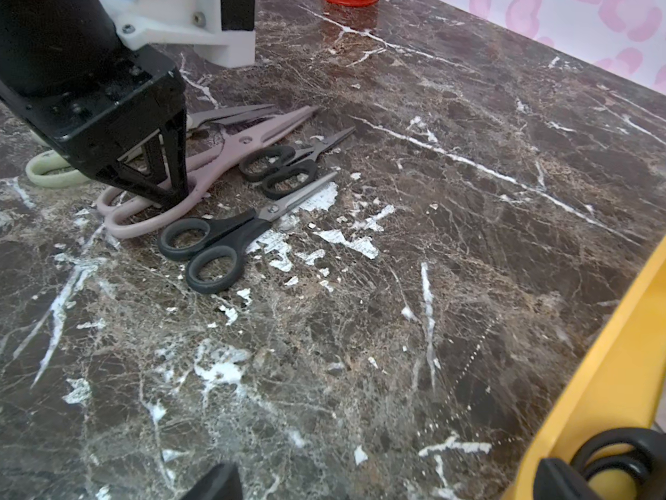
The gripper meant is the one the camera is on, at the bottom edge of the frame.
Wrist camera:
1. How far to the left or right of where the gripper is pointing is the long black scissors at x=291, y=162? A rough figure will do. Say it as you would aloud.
left eight centimetres
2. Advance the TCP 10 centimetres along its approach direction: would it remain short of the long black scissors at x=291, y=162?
yes
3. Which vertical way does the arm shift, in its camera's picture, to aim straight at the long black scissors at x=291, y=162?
up
